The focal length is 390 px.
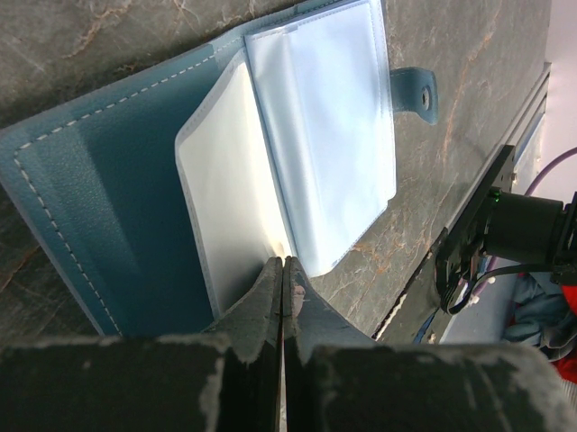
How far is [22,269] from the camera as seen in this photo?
0.086 m

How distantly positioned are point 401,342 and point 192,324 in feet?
0.689

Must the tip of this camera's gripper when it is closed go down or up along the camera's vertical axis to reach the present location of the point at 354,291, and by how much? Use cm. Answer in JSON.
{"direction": "down", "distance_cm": 2.2}

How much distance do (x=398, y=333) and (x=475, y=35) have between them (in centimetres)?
22.2

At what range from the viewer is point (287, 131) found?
5.13 inches

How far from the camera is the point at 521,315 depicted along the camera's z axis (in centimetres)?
68.5

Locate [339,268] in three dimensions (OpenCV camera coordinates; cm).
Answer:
(2.6, 2.7, 19.7)

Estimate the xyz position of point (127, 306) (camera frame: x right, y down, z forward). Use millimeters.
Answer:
(-43, 24, 103)

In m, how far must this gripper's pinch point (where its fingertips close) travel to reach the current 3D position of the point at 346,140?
0.055

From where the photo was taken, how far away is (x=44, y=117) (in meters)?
0.081

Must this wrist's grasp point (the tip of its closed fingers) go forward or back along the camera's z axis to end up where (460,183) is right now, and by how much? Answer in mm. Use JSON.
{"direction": "forward", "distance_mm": 173}

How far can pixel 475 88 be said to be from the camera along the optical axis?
30.5 centimetres

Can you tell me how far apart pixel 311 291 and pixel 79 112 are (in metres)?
0.071

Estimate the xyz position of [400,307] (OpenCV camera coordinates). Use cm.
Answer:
(7.9, 6.5, 27.5)

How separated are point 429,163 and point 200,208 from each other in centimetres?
19.8

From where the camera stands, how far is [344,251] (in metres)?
0.169

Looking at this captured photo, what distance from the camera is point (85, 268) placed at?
3.62 inches

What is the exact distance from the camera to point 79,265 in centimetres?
9.1

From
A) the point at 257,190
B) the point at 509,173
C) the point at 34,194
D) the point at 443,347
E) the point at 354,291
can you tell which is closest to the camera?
the point at 443,347

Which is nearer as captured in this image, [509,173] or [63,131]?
[63,131]

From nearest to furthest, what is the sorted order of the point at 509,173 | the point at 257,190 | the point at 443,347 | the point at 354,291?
the point at 443,347
the point at 257,190
the point at 354,291
the point at 509,173

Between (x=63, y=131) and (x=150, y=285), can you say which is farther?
(x=150, y=285)

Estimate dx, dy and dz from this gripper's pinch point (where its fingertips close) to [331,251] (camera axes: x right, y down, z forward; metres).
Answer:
(0.020, -0.004, 0.012)

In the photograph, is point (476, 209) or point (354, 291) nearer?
point (354, 291)

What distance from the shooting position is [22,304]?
0.088 meters

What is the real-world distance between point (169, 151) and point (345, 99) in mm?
73

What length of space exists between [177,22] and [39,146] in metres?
0.048
